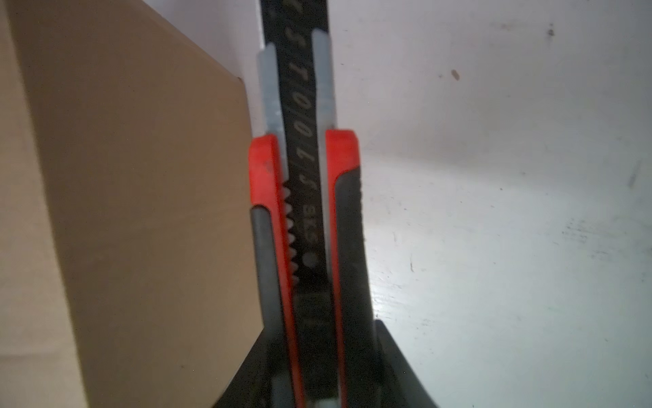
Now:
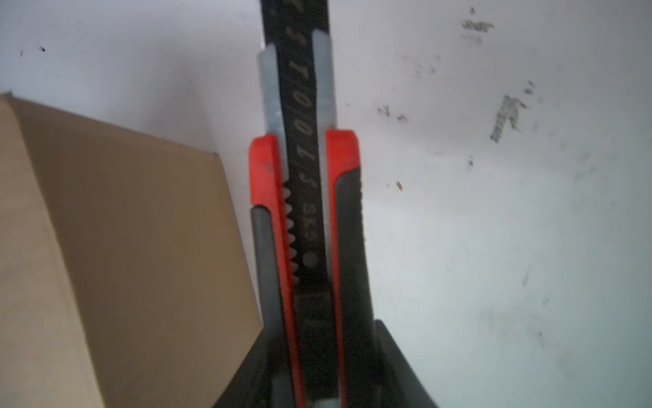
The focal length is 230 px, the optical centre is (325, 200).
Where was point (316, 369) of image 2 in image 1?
on the gripper
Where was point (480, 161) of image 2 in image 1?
[565, 28]
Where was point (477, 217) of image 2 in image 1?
[562, 103]
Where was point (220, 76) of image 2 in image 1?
out of view
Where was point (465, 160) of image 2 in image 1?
[543, 30]
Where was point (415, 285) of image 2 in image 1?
[480, 197]
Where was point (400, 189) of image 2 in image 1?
[457, 78]
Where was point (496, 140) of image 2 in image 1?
out of view
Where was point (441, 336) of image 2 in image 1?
[515, 257]
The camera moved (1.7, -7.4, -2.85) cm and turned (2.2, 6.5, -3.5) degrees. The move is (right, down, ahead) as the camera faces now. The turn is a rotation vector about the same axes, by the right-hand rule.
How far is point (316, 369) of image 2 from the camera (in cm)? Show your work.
Same point in image 1: it moves with the camera, so can't triangulate
Depth ≈ 6.7 cm
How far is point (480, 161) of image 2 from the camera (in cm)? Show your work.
Same point in image 1: (565, 28)
Lens distortion: small, but non-square pixels can throw off triangulation
Depth ≈ 24.0 cm
